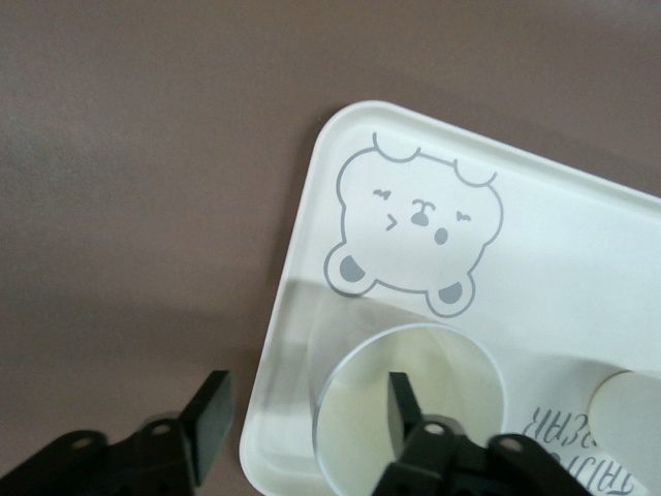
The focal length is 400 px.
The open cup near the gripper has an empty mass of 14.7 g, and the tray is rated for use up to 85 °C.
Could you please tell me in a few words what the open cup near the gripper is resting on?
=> On the white tray
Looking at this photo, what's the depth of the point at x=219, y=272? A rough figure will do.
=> 8 inches
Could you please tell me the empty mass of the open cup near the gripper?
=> 14.7 g
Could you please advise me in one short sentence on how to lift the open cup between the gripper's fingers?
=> Grip it gently by its sides and keep it upright.
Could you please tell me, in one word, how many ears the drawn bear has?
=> Two
